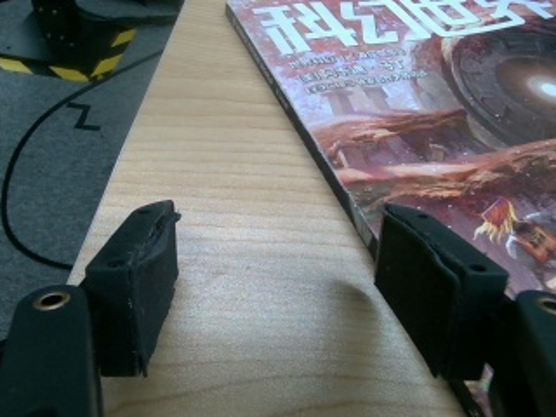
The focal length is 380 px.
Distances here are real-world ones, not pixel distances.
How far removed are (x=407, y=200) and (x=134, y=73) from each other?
3.901ft

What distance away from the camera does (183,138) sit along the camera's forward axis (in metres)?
0.137

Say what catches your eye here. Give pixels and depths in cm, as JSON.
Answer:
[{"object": "magazine", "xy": [463, 112], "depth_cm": 16.6}]

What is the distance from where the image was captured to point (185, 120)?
0.465 ft

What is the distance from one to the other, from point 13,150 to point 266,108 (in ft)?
3.281

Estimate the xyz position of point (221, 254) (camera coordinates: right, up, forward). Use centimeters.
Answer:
(-1.7, -1.4, 11.2)

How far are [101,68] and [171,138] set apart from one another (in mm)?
1162

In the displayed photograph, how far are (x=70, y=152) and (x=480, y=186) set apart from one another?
3.267ft

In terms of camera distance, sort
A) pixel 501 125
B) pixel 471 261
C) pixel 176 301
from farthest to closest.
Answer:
pixel 501 125
pixel 176 301
pixel 471 261

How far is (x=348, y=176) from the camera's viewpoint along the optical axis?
0.133 m

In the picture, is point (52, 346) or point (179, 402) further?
point (179, 402)

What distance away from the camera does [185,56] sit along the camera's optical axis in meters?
0.165

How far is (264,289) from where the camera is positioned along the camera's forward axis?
109mm

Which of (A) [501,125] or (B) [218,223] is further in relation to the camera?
(A) [501,125]

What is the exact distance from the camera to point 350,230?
0.126 m

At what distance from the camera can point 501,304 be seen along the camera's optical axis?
2.76 inches

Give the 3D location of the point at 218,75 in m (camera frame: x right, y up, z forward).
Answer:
(-0.026, 0.058, 0.161)

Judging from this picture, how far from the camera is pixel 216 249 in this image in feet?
0.370
